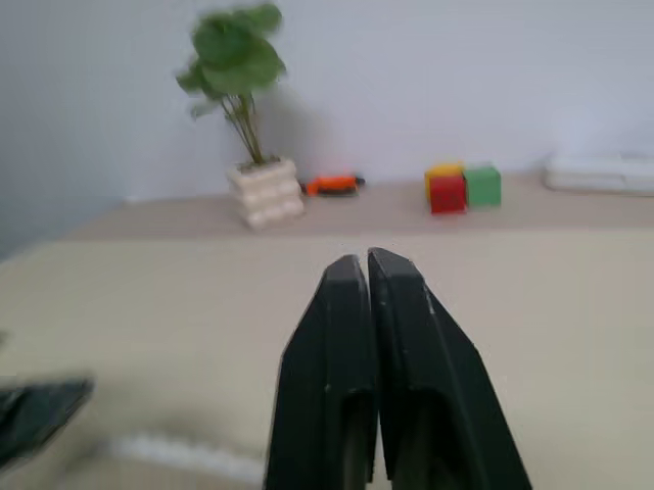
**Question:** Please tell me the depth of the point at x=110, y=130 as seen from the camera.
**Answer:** roughly 78.6 centimeters

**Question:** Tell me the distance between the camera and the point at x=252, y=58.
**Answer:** roughly 47.9 centimeters

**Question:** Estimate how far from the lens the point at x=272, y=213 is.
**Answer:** roughly 56.8 centimeters

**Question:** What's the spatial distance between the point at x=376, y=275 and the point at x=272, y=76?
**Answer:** roughly 44.4 centimeters

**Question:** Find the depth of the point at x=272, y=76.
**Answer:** roughly 47.1 centimeters

